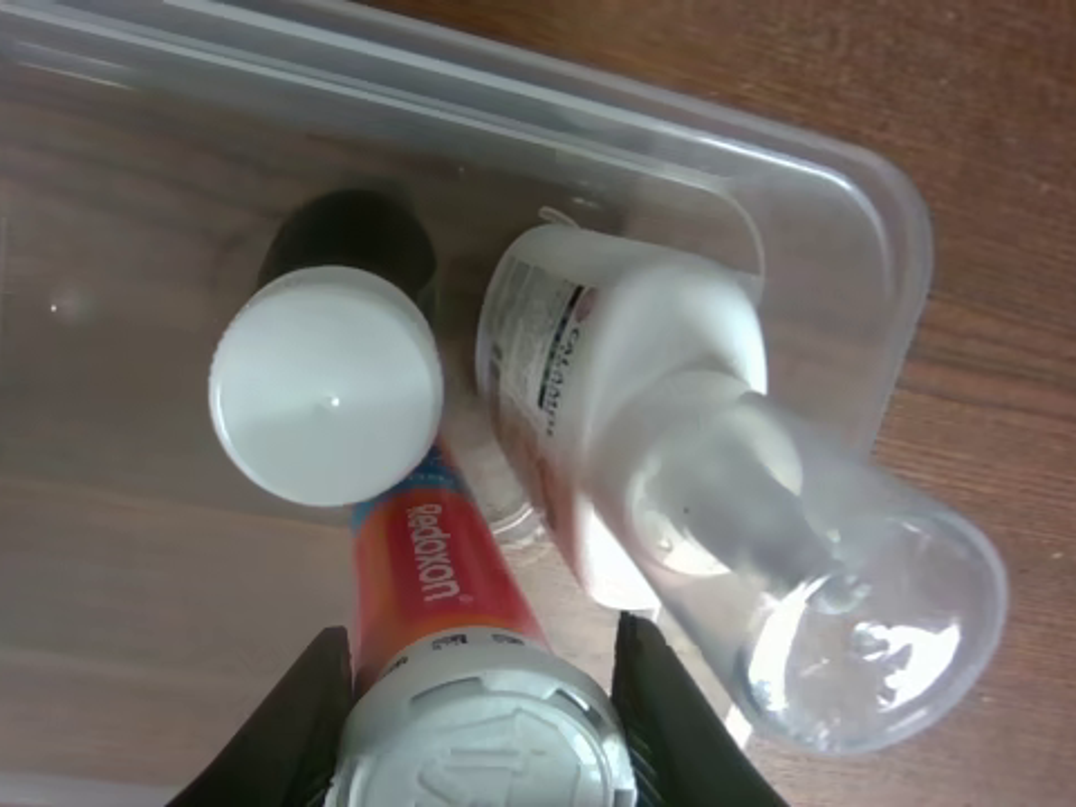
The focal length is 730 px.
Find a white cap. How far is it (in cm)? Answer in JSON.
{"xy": [323, 391], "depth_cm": 9.2}
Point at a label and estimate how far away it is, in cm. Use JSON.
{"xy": [438, 586], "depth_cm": 9.7}
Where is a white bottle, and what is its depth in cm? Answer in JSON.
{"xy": [613, 312], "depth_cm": 11.5}
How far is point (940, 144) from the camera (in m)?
0.208
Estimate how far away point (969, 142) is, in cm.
20.9
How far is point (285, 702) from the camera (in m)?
0.072
